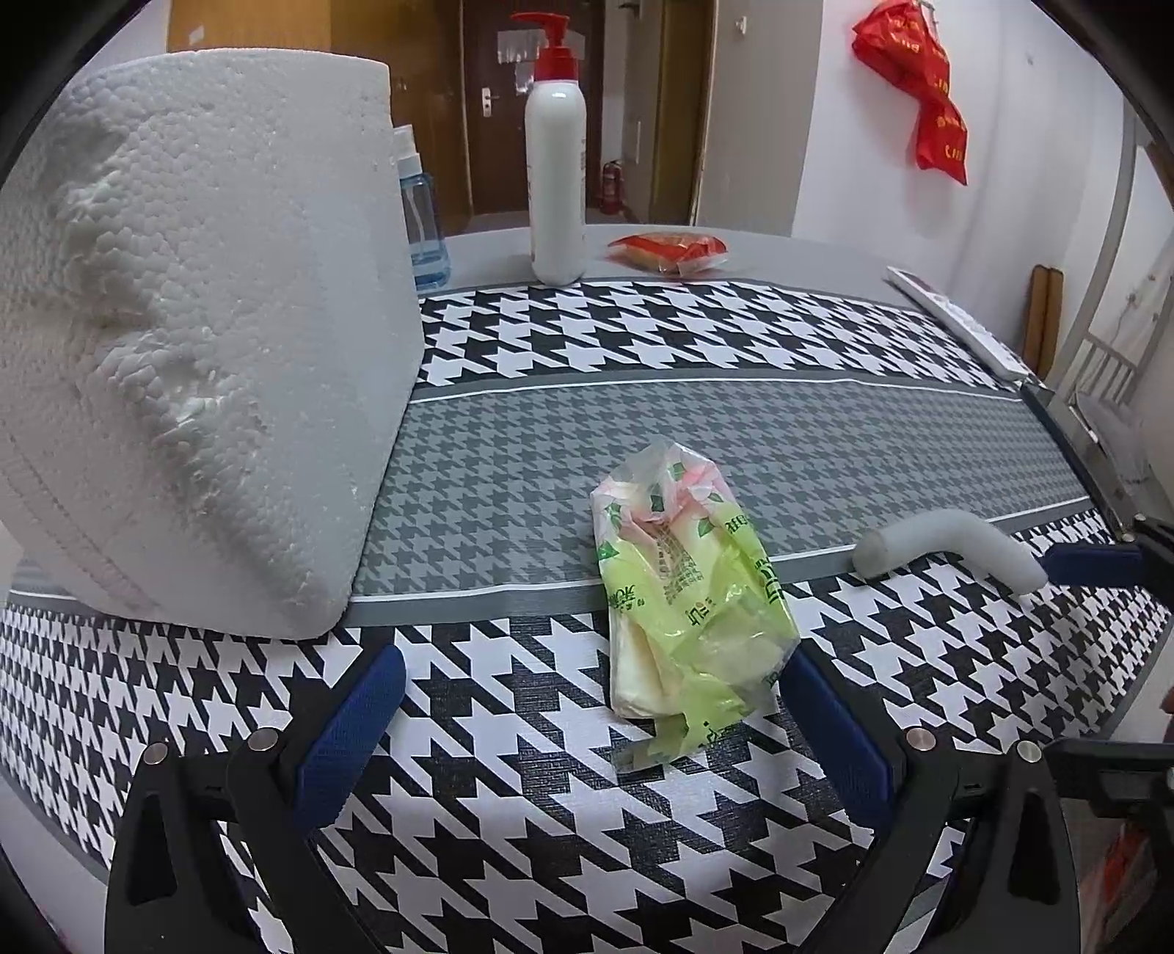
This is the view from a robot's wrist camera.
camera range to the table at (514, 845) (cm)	8.9
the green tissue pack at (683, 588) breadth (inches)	1.7
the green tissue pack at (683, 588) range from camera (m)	0.106
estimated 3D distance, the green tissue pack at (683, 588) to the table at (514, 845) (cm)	7.9
